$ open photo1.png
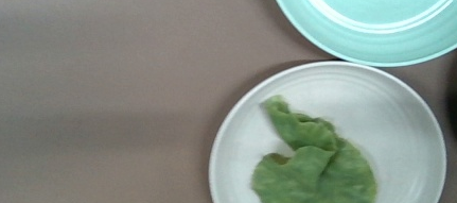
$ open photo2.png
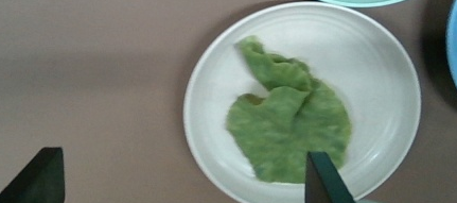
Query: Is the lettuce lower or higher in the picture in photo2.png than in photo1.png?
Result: higher
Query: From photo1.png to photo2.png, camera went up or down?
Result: down
